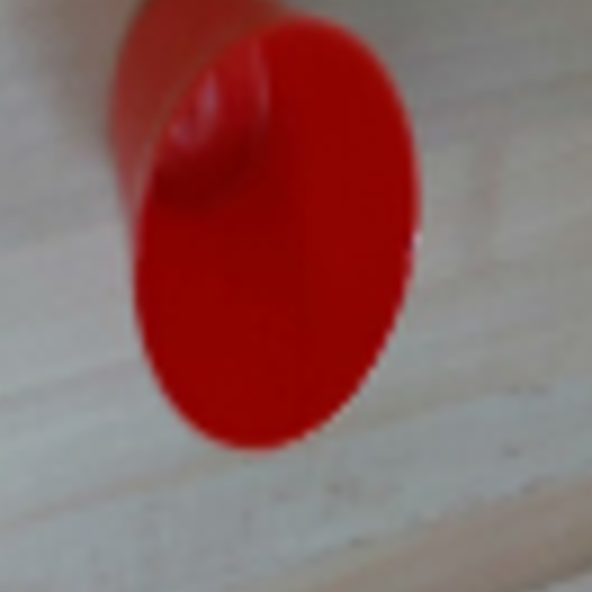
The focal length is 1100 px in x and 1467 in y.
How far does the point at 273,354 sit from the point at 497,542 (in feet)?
0.545

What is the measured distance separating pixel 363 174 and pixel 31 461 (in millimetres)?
131

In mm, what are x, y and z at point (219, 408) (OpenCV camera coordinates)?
(-20, 22, 288)

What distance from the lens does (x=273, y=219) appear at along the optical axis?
0.339 meters

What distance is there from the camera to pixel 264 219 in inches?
13.43

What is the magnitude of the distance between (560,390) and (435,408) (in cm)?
5.2

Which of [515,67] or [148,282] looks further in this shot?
[515,67]

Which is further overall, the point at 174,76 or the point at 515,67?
the point at 515,67

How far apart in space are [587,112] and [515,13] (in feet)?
0.136

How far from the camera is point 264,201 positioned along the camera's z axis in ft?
1.127

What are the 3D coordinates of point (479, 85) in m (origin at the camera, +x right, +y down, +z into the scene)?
(0.060, -0.051, 0.373)

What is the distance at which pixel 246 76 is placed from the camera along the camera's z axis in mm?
344

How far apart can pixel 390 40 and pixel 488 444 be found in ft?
0.418

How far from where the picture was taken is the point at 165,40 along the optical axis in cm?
30.0

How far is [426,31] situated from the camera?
1.181 feet

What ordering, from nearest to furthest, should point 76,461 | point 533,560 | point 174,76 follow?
1. point 174,76
2. point 76,461
3. point 533,560

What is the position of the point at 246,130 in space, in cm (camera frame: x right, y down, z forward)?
(-1.5, -3.9, 34.9)

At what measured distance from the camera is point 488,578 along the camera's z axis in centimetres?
44.0

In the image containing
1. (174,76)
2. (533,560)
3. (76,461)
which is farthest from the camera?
(533,560)

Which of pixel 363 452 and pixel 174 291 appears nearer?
pixel 174 291

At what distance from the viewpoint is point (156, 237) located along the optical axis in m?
0.333

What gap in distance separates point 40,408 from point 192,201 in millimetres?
69

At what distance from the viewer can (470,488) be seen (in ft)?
1.389
